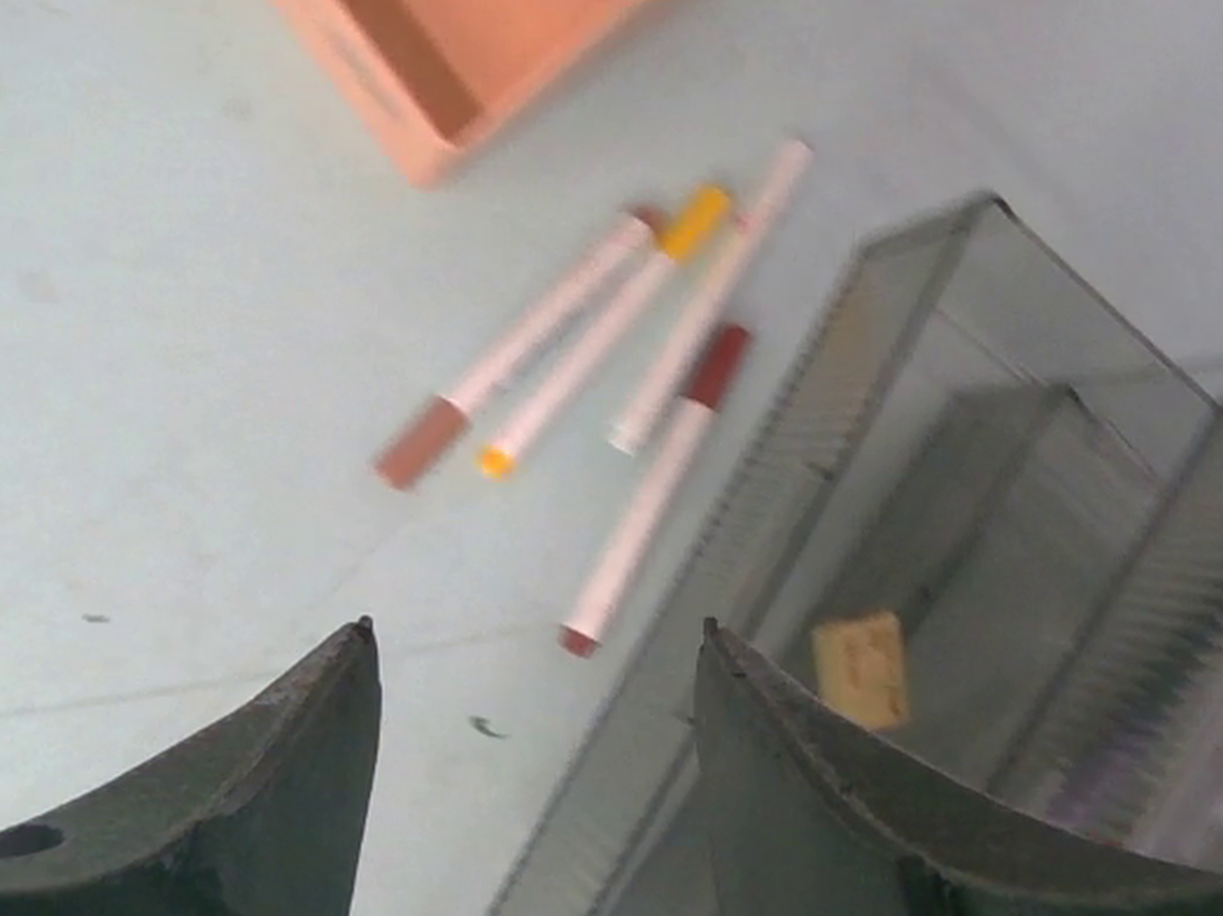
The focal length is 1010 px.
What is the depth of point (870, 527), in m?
0.36
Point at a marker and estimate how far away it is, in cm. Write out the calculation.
Pixel: (693, 413)
Endpoints: (573, 650), (737, 326)
Size in pixels = √((737 − 573)² + (650 − 326)²) = 363 px
Real size ≈ 12.1 cm
Distance from the camera = focal length × real size ÷ size in pixels = 1010 × 12.1 ÷ 363 = 33.7 cm
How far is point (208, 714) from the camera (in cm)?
30.1
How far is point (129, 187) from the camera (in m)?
0.28
